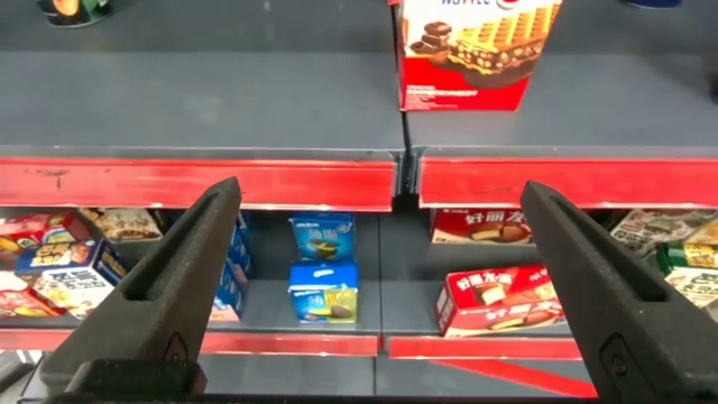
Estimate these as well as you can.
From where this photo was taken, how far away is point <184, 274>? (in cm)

8.4 centimeters.

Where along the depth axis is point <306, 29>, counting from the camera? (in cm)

39.7 centimeters.

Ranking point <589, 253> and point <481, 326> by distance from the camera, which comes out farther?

Point <481, 326>.

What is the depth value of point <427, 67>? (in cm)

26.9 centimeters.

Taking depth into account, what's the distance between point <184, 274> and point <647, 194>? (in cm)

33.2 centimeters.

